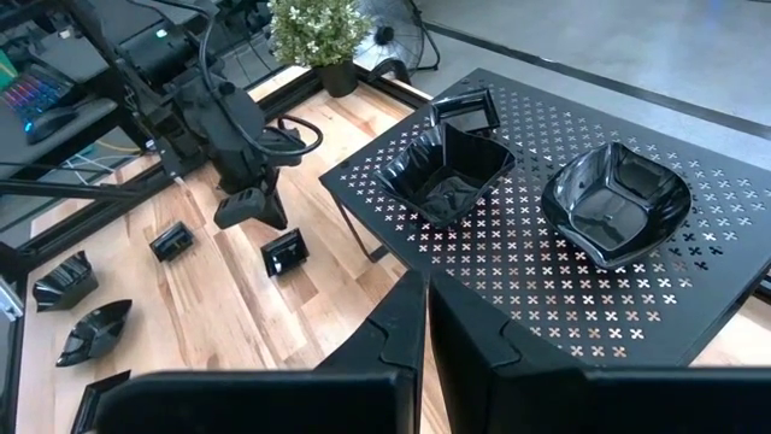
Query: 16cm of clearance, enough for the glossy black plate at (x=617, y=198)? Write 1 for yes and 0 for no.
Result: 1
Query: What distance is the glossy black plate at (x=617, y=198) from the camera at? Tell me briefly.
Result: Looks like 27.5cm.
